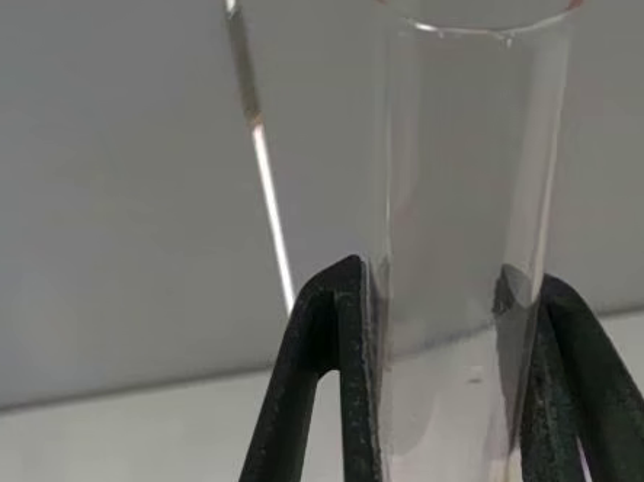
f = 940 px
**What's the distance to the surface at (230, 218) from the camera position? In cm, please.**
40.5 cm

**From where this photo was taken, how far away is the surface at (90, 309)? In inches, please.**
17.1 in

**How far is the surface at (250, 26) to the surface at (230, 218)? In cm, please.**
9.2 cm

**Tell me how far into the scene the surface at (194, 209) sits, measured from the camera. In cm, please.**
40.0 cm

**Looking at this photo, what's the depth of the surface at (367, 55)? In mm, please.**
355 mm

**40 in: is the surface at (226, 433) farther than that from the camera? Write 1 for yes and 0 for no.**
0

